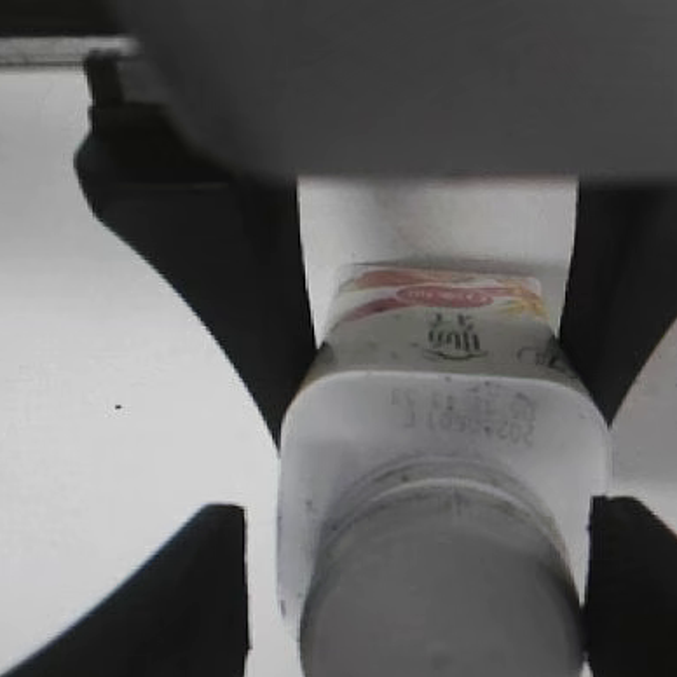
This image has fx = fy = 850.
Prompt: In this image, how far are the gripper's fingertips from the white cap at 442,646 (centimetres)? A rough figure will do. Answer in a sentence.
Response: The white cap at 442,646 is located 1 cm from the end effector's fingertips.

